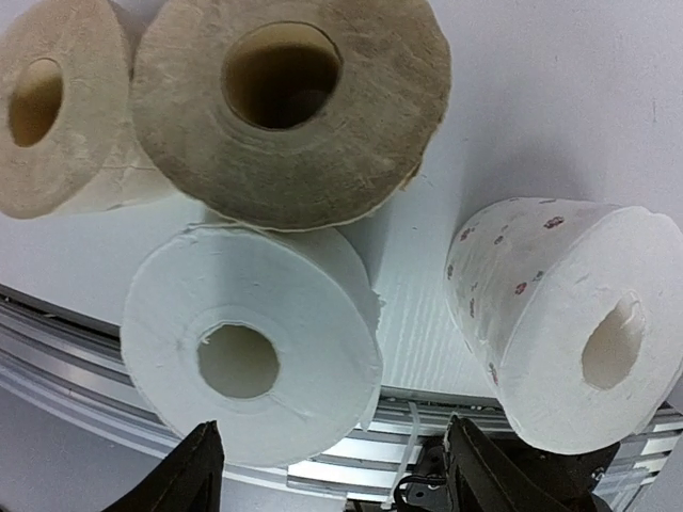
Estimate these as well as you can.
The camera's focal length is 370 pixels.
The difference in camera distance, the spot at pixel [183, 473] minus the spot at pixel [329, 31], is -4 centimeters.
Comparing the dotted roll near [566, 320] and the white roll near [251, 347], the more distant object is the white roll.
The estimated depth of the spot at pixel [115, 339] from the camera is 25 centimeters.
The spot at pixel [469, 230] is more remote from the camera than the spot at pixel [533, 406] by 9 centimeters.
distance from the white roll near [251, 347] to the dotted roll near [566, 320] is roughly 12 centimeters
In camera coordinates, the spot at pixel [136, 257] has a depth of 24 centimeters.
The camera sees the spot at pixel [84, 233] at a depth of 24 centimeters.
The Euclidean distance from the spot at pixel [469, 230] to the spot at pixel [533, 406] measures 11 centimeters.
